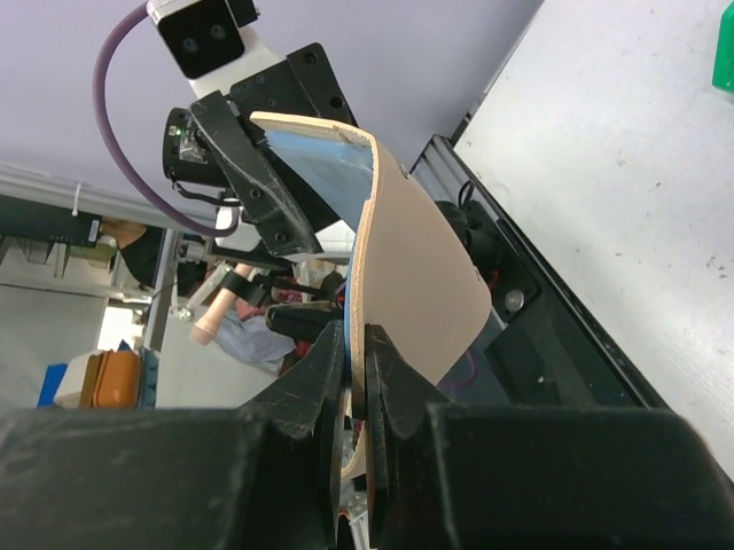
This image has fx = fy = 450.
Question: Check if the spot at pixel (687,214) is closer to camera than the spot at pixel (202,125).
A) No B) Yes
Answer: A

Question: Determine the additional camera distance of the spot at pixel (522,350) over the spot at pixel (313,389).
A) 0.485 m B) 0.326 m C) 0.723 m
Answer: A

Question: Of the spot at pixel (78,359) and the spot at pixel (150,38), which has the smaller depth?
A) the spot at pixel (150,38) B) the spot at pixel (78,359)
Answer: A

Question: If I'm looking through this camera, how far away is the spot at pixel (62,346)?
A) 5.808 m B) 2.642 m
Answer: B

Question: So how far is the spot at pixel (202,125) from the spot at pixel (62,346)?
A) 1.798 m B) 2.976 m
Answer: B

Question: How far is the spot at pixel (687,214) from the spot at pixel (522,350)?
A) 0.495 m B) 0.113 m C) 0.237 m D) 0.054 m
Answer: C

